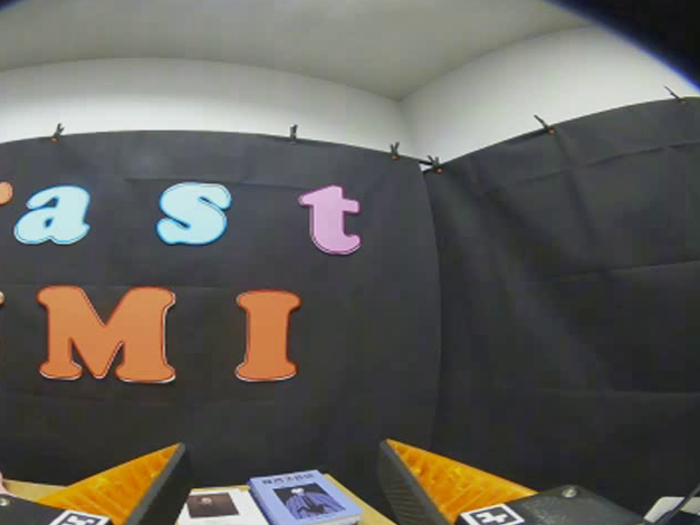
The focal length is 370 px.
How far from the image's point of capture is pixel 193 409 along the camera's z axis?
81.6cm

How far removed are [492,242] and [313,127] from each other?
43.40 inches

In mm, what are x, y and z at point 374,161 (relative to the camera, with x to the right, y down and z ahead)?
(106, -450, 1375)

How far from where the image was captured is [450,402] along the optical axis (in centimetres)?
121.1

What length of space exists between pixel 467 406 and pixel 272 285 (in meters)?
0.830

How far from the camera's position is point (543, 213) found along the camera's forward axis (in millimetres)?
1131

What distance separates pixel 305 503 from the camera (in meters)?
0.659

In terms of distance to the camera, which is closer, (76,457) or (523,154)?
(76,457)

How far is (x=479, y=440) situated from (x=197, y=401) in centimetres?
95.8

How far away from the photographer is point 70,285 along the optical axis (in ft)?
2.488

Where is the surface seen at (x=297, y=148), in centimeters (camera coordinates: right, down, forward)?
(-16.5, -46.4, 122.0)

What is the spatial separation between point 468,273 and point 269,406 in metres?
0.872

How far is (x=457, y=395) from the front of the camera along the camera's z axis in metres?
1.205

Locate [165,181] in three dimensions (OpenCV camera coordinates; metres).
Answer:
(-0.529, -0.299, 0.973)

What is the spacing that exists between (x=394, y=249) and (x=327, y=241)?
0.851 feet

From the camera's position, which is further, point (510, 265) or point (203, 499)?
point (510, 265)

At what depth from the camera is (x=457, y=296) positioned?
1.329 m

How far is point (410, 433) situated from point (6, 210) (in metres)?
1.550

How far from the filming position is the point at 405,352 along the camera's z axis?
1192 millimetres

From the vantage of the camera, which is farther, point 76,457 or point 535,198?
point 535,198

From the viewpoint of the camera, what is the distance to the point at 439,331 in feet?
4.253
